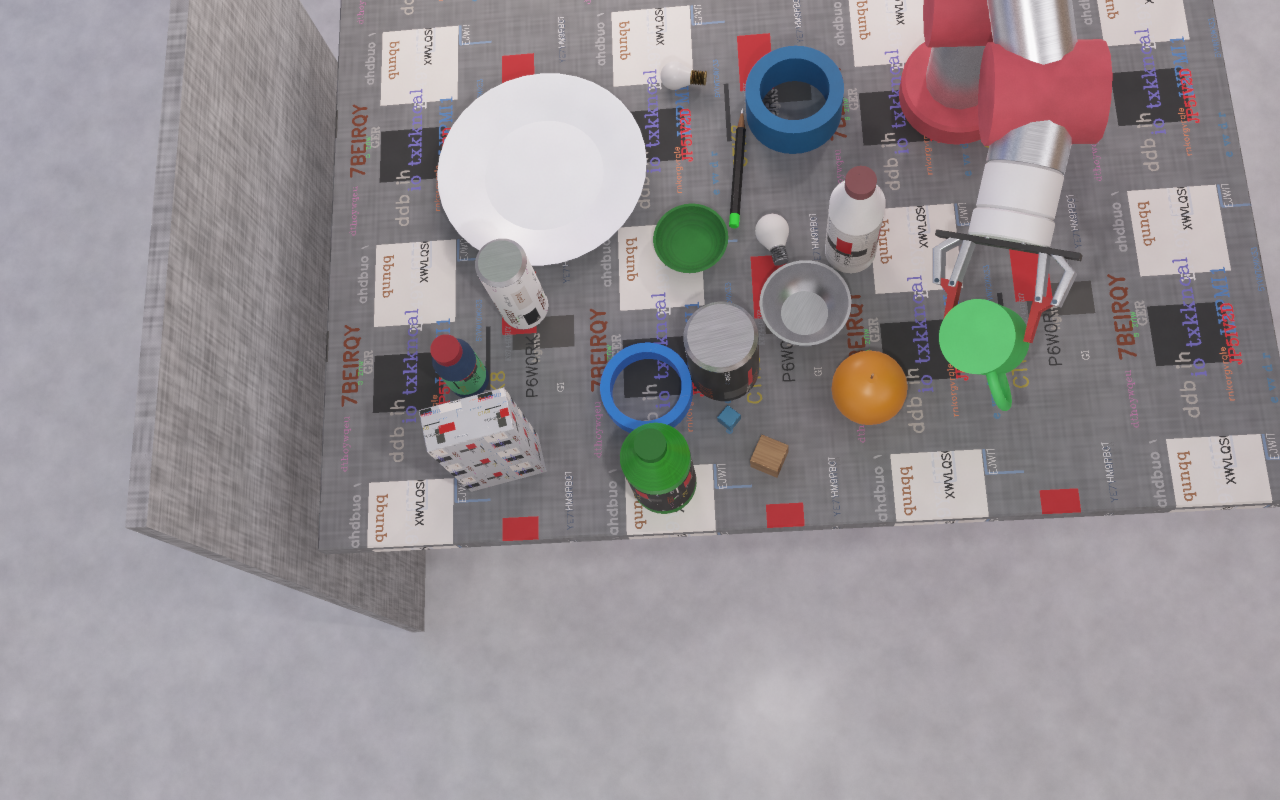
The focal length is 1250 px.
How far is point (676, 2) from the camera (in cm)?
146.2
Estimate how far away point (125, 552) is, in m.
2.105
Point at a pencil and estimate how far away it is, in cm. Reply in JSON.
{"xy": [737, 173], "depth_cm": 138.1}
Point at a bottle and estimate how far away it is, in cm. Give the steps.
Position in the image: (659, 467)
Edges: (629, 483), (689, 453)
Apparent size = sqrt((689 - 629)^2 + (483 - 453)^2) = 67 px
Physical size ≈ 6.5 cm
Distance from the camera = focal length * physical size / apparent size = 1250 * 6.5 / 67 = 121.3 cm
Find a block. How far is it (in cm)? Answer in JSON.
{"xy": [729, 418], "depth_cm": 129.6}
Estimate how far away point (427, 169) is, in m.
1.434
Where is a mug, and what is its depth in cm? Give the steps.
Position in the image: (985, 343)
Edges: (951, 309), (1015, 367)
Apparent size = sqrt((1015 - 951)^2 + (367 - 309)^2) = 86 px
Physical size ≈ 8.2 cm
Distance from the camera = focal length * physical size / apparent size = 1250 * 8.2 / 86 = 119.2 cm
